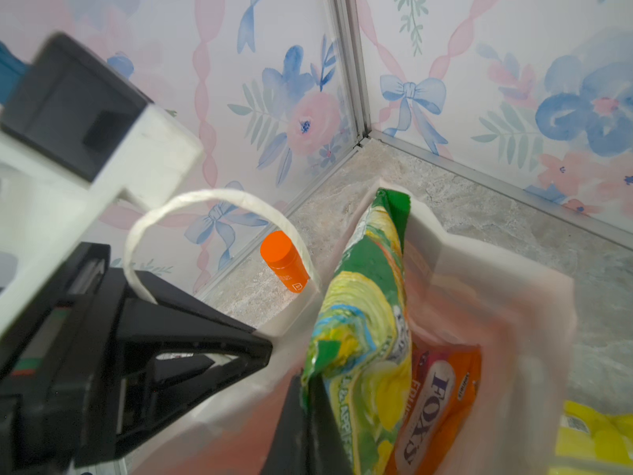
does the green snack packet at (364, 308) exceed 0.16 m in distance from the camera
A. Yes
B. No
B.
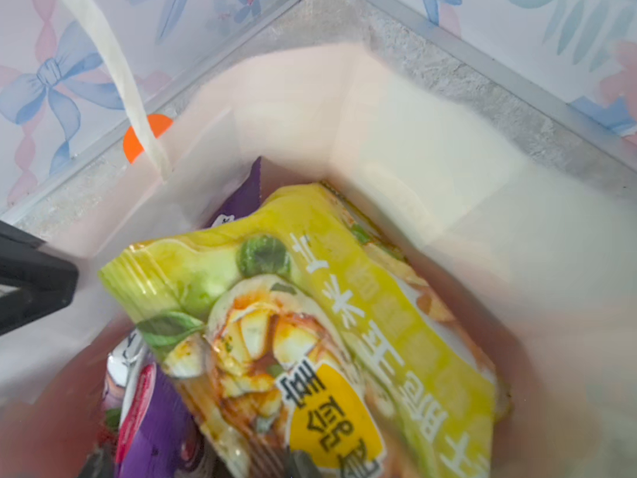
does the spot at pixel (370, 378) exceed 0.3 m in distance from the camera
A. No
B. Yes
A.
